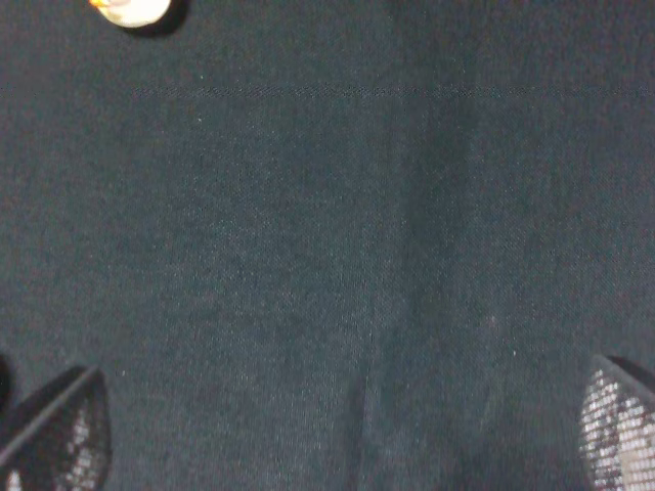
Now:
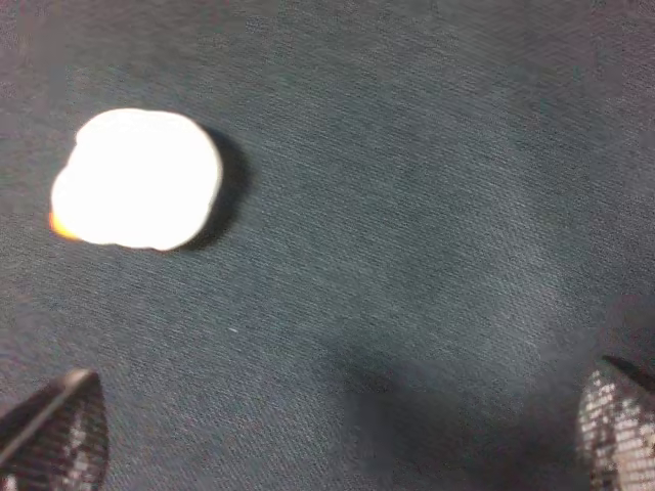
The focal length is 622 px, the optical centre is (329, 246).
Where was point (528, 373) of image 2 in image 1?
[381, 67]
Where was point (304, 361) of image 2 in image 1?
[248, 88]
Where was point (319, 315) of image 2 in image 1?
[250, 58]
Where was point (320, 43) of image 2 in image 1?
out of view
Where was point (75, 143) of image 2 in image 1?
out of view
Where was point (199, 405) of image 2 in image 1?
[191, 128]
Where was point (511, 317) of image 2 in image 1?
[360, 37]
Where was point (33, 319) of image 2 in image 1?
[77, 94]
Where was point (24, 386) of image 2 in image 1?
[77, 138]
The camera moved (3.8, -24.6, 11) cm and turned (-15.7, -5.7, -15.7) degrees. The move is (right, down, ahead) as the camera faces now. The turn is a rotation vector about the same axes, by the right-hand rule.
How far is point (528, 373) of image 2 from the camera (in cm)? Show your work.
In image 1: (381, 67)
Lens distortion: small
With the camera's turn undone = (381, 67) rotated by (15.7, 5.7, 15.7) degrees = (534, -108)
Disparity in y = -108 - 373 = -481 px
Pixels from centre = -108 - 246 = -354 px
Depth = (focal length * move down - pixels from centre * move ahead) / disparity = (622 * (-24.6) - (-354) * 11) / (-481) = (-15301.2 - (-3894)) / (-481) = -11407.2 / (-481) = 23.7 cm
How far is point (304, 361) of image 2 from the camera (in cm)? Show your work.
In image 1: (248, 88)
Lens distortion: small
With the camera's turn undone = (248, 88) rotated by (15.7, 5.7, 15.7) degrees = (380, -119)
Disparity in y = -119 - 361 = -480 px
Pixels from centre = -119 - 246 = -365 px
Depth = (focal length * move down - pixels from centre * move ahead) / disparity = (622 * (-24.6) - (-365) * 11) / (-480) = (-15301.2 - (-4015)) / (-480) = -11286.2 / (-480) = 23.5 cm
